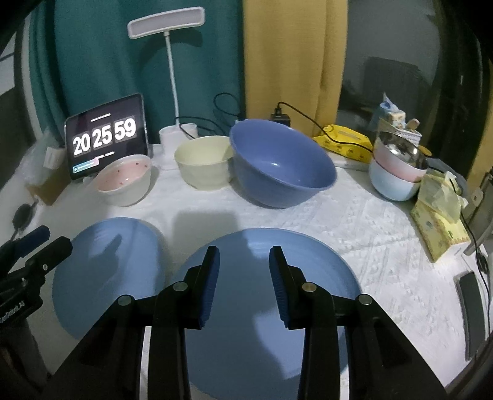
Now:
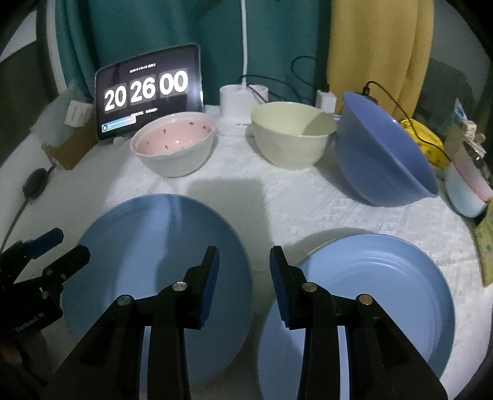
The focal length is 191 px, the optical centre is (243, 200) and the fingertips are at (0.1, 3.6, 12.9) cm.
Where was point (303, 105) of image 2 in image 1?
[218, 136]
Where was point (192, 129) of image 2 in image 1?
[137, 168]
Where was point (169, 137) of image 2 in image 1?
[122, 176]
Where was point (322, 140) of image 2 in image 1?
[223, 165]
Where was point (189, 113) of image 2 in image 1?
[135, 155]
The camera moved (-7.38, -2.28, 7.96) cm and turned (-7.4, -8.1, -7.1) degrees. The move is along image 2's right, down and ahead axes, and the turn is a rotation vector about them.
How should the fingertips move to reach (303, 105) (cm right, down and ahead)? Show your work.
In image 1: (218, 136)
Lens distortion: too large to triangulate
Depth by eye ≈ 26.5 cm
Right of the camera ≈ 9.5 cm
Down from the camera ≈ -15.1 cm
Offset = (right, down, depth) - fingertips = (9.5, -15.1, 26.5) - (0.1, 3.6, 12.9) = (9.4, -18.7, 13.6) cm
Would the fingertips close on that exact spot? no
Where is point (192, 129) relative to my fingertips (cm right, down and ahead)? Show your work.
In image 1: (137, 168)
Lens distortion: too large to triangulate
Depth by eye ≈ 27.7 cm
Right of the camera ≈ -8.1 cm
Down from the camera ≈ -11.2 cm
Offset = (right, down, depth) - fingertips = (-8.1, -11.2, 27.7) - (0.1, 3.6, 12.9) = (-8.2, -14.8, 14.8) cm
Would the fingertips close on that exact spot? no
